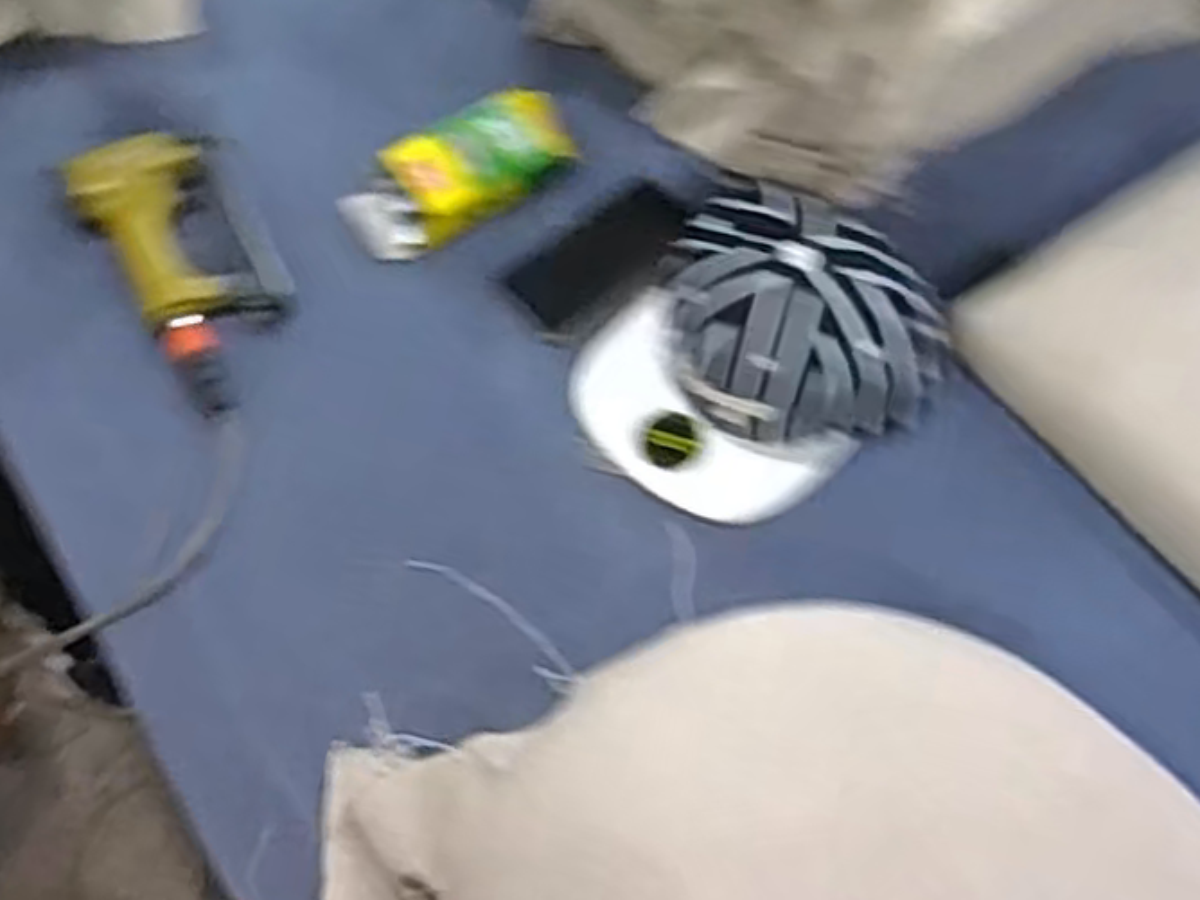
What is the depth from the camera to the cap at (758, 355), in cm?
83.9
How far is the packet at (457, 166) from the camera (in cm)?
96.7
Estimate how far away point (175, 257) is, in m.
0.91
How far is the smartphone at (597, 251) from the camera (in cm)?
93.6
